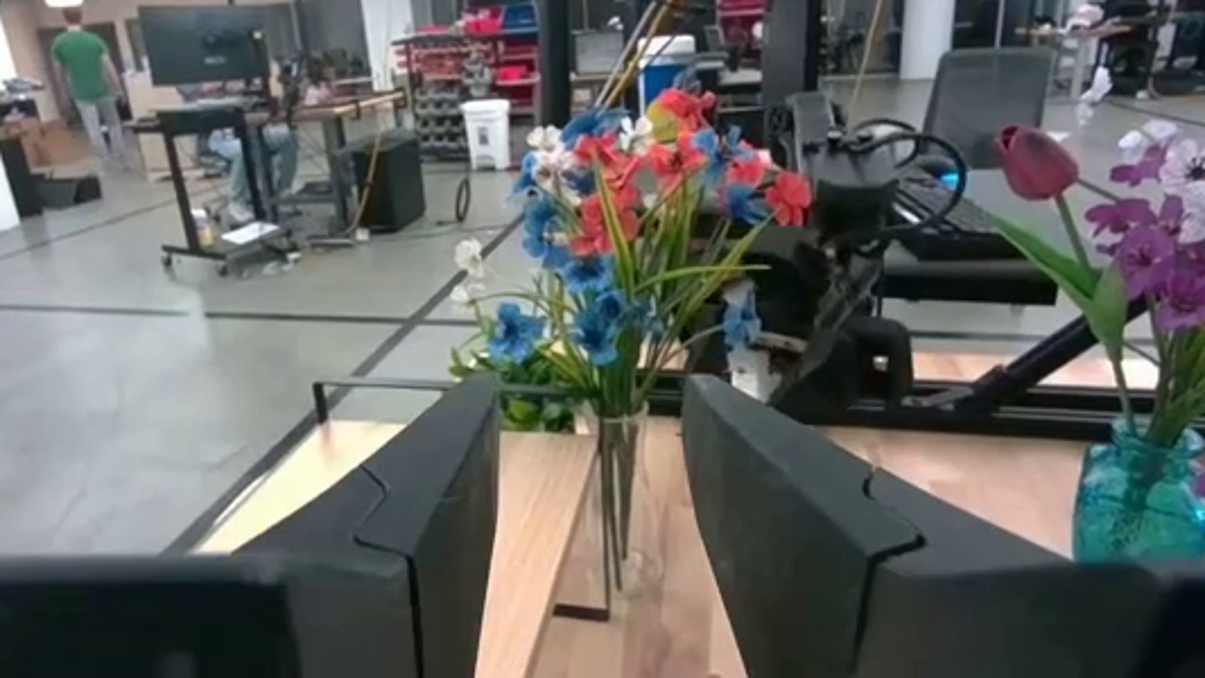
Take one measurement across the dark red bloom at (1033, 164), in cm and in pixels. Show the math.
Real size ≈ 4.8 cm
Edges: (1000, 131), (1061, 192)
Size in the image = sqrt((1061 - 1000)^2 + (192 - 131)^2) = 86 px
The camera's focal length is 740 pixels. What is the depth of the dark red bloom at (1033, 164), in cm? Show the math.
Distance = focal length * real size / size in the image = 740 * 4.8 / 86 = 41.3 cm
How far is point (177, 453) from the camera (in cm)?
235.2
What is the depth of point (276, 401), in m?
2.639
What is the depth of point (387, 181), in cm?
459.8
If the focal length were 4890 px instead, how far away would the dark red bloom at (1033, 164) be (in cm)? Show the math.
Distance = focal length * real size / size in the image = 4890 * 4.8 / 86 = 272.9 cm
